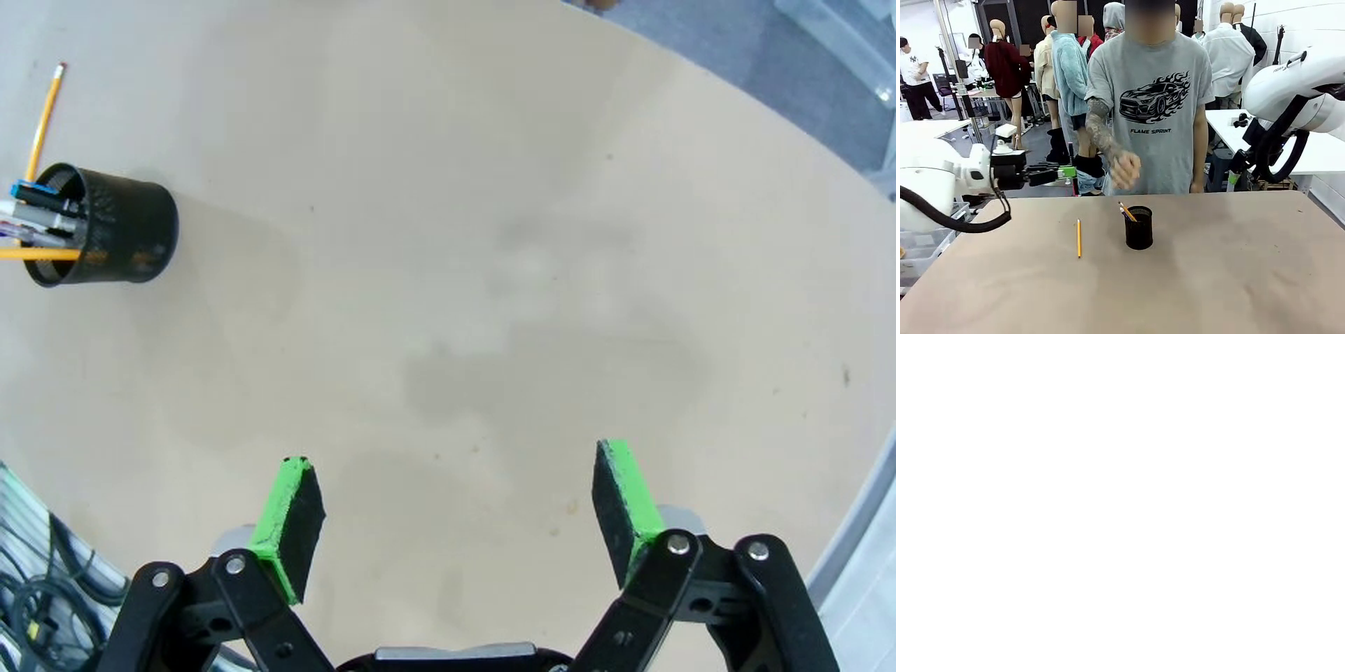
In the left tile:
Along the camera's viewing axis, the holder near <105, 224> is 10.3 inches out.
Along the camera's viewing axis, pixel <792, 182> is 11.3 inches out.
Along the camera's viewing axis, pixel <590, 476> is 12.8 inches out.
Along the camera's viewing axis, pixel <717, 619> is 3.3 inches out.
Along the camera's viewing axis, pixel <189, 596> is 3.3 inches out.
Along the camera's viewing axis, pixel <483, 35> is 11.8 inches out.
